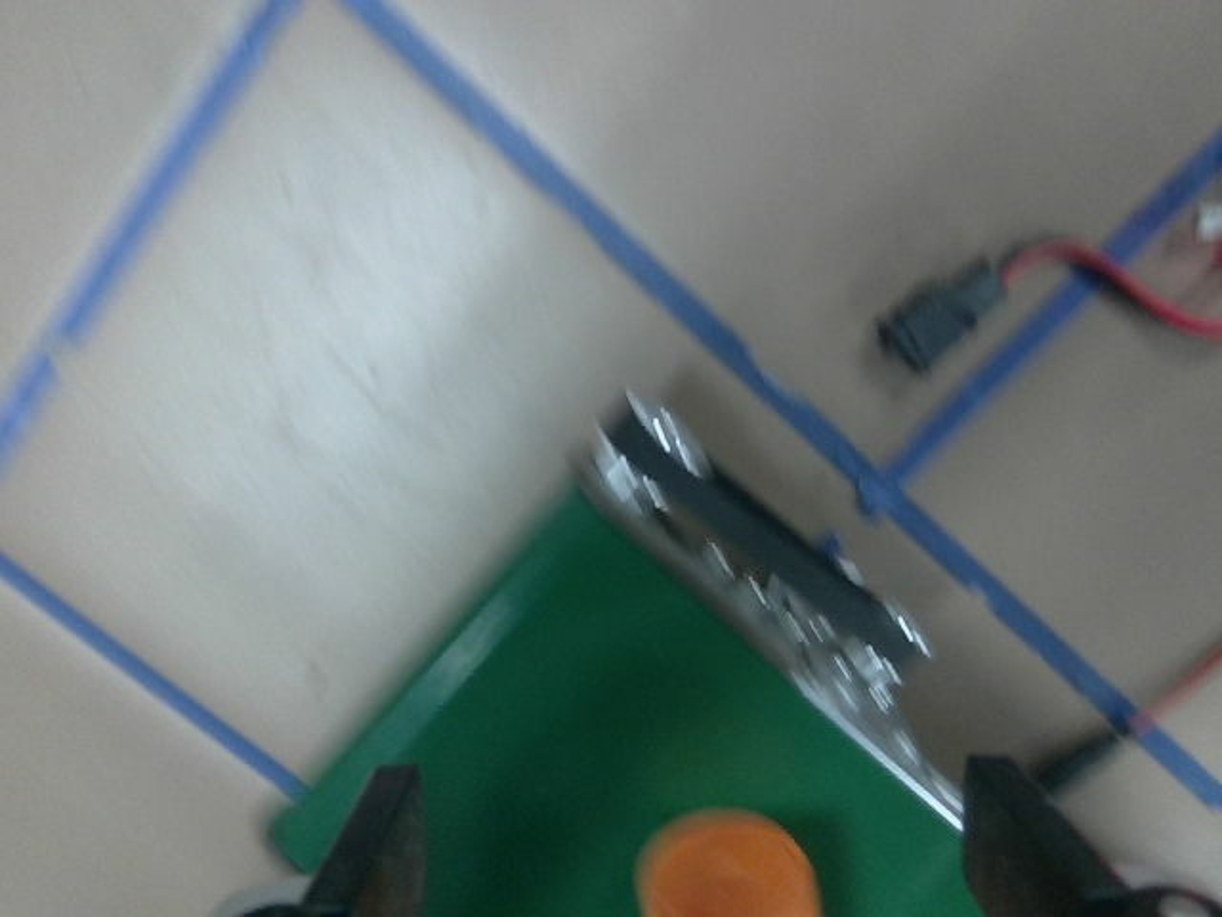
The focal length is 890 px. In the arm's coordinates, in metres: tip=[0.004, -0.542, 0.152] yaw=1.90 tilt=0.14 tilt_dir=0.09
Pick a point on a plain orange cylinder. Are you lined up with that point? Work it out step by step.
Plain orange cylinder: at (715, 864)
Going straight down, the gripper lands at: (668, 515)
Offset right in the picture ≈ 0.013 m
Offset up in the picture ≈ -0.096 m
Picture right, in the arm's axes = (cos(yaw), sin(yaw)) = (cos(1.90), sin(1.90)) = (-0.323, 0.946)
Picture up, in the arm's axes = (-sin(yaw), cos(yaw)) = (-0.946, -0.323)
Move = offset right · picture right + offset up · picture up = 0.013 · (-0.323, 0.946) + (-0.096) · (-0.946, -0.323) = (0.087, 0.043) m
Goal = tip + move = (0.004, -0.542) + (0.087, 0.043) = (0.091, -0.499) m
Distance to move = √(0.087² + 0.043²) = 0.097 m
Lined up (within 0.02 m)? 0.097 ≥ 0.02, so no
